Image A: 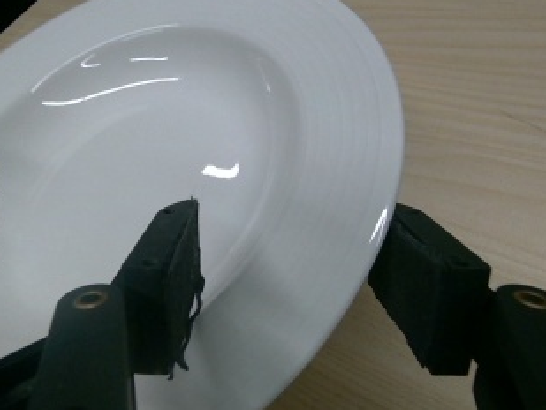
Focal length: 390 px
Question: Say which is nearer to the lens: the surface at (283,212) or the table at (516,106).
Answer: The surface at (283,212)

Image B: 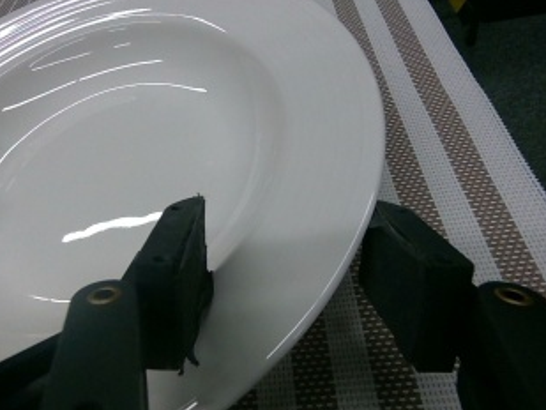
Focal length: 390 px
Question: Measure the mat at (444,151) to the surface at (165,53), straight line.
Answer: 131 millimeters

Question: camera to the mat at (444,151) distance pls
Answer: 154 millimeters

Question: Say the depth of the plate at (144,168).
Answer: 161 millimeters

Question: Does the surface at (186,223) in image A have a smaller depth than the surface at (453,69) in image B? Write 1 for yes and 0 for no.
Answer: 1

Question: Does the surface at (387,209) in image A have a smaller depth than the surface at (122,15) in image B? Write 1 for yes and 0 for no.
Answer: 1

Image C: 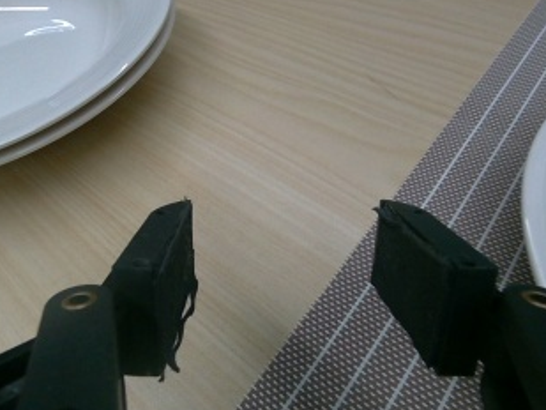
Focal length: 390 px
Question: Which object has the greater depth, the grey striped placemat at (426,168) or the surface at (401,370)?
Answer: The grey striped placemat at (426,168)

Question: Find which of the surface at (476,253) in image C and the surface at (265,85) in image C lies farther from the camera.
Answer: The surface at (265,85) in image C

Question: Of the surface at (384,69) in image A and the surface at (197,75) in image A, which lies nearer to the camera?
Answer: The surface at (384,69) in image A

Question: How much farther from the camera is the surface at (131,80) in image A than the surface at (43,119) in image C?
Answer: 34 millimeters

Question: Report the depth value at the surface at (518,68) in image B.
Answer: 1119 millimeters

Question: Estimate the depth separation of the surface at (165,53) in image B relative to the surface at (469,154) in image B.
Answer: 27 millimeters

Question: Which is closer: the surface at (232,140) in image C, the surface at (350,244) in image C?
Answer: The surface at (350,244) in image C

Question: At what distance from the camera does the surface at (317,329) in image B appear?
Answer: 122 millimeters

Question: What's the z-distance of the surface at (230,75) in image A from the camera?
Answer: 164 millimeters

